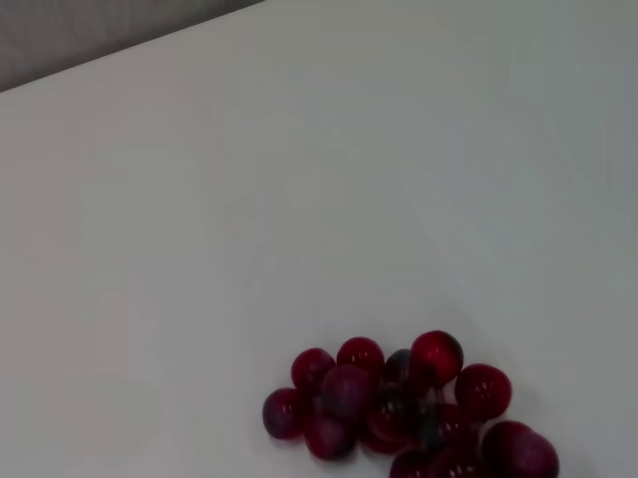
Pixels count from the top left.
Please compute the straight-line distance between the surface at (478, 112) and the surface at (600, 182). I need it in metres. Leave out the unit.
0.077

Can you measure the surface at (432, 97) to the surface at (598, 444), in metres? Leave out the unit.
0.207

Which of these is closer to the viewer: the surface at (598, 444) or the surface at (600, 182)?
surface at (598, 444)

Is the surface at (529, 437) nearer to the camera than the surface at (478, 112), or the other way round?
surface at (529, 437)

